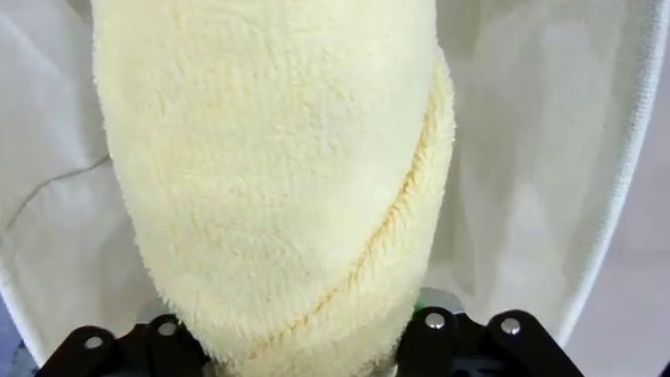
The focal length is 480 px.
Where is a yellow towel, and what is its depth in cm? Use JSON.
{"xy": [274, 84], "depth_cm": 7.8}
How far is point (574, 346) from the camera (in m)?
0.359
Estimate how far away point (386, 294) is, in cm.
9.4
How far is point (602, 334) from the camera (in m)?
0.352
